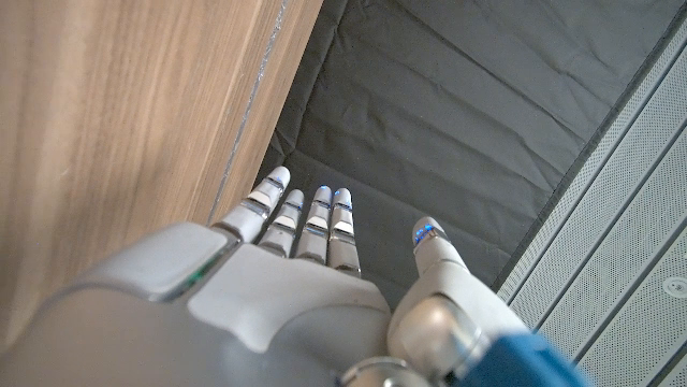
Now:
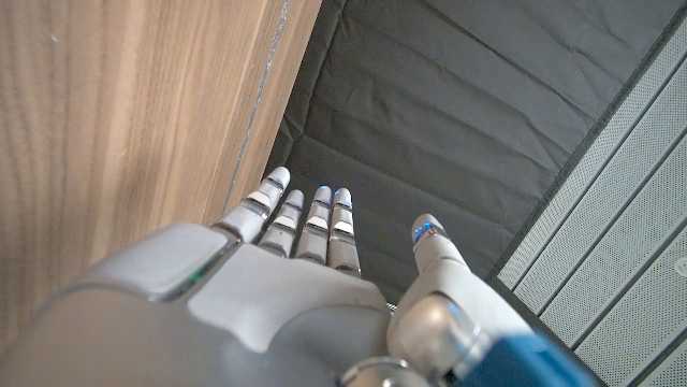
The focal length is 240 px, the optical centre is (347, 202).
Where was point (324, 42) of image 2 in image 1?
[319, 57]
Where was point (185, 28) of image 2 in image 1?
[158, 22]
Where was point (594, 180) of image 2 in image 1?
[580, 199]
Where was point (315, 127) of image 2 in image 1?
[307, 142]
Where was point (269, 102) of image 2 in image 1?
[260, 115]
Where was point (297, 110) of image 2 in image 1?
[289, 124]
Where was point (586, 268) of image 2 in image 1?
[577, 287]
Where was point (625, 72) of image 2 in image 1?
[612, 96]
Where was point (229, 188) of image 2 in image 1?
[212, 207]
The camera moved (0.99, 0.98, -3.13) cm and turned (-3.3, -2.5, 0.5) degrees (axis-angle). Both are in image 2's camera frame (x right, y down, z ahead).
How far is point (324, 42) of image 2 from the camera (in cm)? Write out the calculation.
Match in image 1: (319, 57)
Lens distortion: small, but non-square pixels can throw off triangulation
Estimated depth: about 58.4 cm
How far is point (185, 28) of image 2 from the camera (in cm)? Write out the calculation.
Match in image 1: (158, 22)
Lens distortion: small, but non-square pixels can throw off triangulation
Estimated depth: about 17.1 cm
